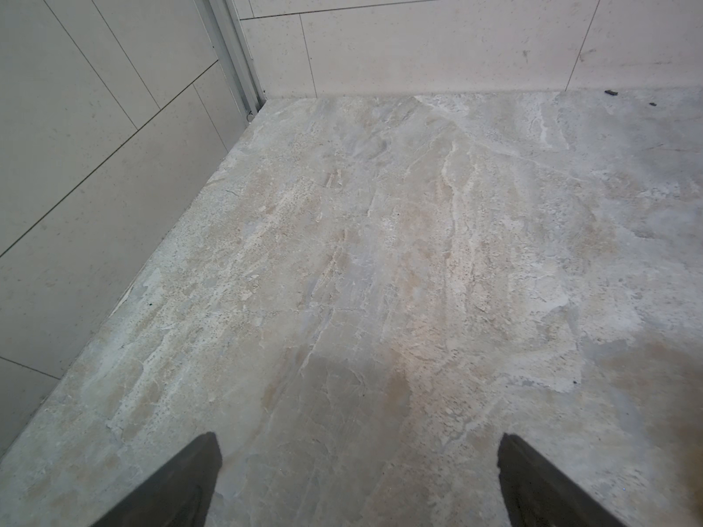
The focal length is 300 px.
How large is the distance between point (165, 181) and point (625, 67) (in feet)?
1.604

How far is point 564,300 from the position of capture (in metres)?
0.178

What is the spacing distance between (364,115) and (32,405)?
0.389m

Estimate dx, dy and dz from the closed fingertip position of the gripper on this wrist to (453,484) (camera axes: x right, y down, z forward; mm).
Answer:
(47, 47, 46)

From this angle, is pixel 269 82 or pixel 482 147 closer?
pixel 482 147

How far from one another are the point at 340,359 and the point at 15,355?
0.241m

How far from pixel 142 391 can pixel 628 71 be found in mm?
508

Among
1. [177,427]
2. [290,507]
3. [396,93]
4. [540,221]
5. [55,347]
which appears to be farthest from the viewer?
[396,93]

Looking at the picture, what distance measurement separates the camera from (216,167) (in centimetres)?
38.2

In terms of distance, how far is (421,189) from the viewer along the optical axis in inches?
10.14

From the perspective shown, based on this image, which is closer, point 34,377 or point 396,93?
point 34,377

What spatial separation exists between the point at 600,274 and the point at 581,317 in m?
0.035

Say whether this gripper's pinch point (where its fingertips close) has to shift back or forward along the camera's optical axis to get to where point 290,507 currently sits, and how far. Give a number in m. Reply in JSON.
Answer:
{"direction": "forward", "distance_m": 0.054}

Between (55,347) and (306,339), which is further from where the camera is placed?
(55,347)

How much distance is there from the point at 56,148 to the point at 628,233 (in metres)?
0.433

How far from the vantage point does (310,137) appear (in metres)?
0.346

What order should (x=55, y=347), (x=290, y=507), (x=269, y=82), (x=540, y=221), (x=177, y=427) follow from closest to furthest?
(x=290, y=507) < (x=177, y=427) < (x=540, y=221) < (x=55, y=347) < (x=269, y=82)

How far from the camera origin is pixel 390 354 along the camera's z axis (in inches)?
7.09

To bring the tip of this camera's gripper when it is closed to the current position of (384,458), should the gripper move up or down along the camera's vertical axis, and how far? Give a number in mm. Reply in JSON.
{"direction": "down", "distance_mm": 41}

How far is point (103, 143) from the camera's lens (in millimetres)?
274

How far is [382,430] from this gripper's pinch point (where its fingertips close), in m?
0.074

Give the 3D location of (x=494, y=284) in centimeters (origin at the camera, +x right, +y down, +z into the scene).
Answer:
(9.5, 1.3, 19.3)

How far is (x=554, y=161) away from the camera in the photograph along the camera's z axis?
250mm

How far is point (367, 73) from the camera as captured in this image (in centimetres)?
38.3

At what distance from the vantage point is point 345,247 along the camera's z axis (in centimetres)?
23.5

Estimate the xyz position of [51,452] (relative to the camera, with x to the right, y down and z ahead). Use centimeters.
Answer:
(-18.7, 11.1, 18.8)

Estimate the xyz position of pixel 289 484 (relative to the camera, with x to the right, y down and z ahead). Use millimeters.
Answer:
(-32, 108, 152)
